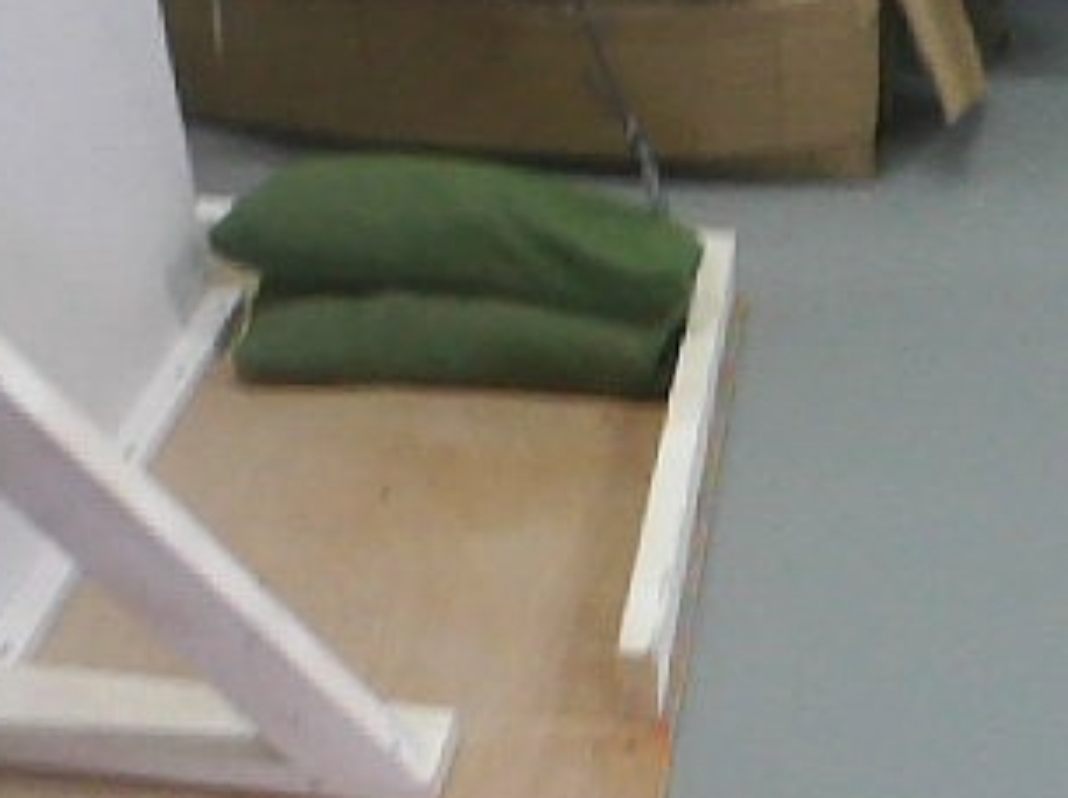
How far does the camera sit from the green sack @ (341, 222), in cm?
Maybe 165.8 centimeters.
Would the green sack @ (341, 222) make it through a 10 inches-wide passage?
yes
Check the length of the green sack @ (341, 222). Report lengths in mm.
453 millimeters or so.
